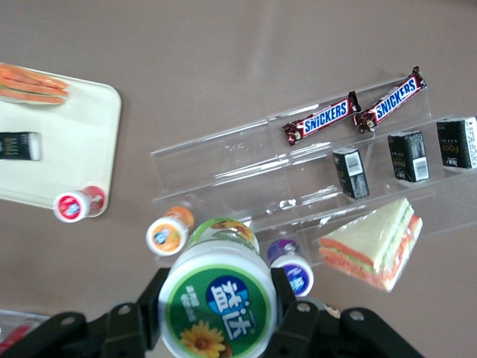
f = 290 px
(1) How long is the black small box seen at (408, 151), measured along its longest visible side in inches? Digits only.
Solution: 3.0
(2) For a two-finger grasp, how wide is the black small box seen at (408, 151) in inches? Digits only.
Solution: 1.9
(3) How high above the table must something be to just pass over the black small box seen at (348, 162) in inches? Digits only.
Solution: 5.6
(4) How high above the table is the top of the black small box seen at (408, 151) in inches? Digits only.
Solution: 5.5
